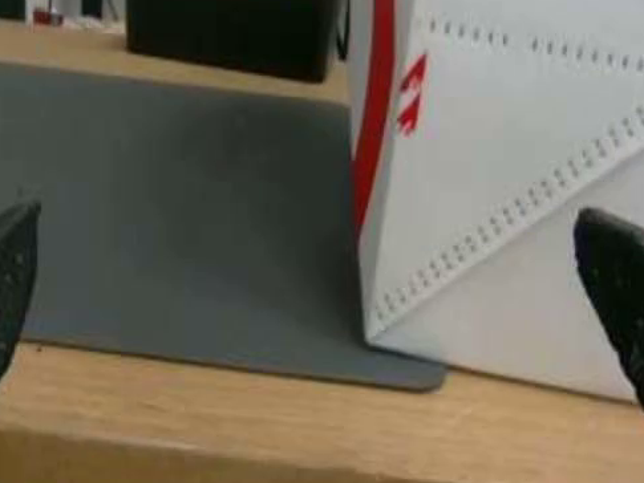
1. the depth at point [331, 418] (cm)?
19.2 centimeters
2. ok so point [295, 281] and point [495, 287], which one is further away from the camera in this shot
point [295, 281]
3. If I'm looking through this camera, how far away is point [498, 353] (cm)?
22.3 centimeters
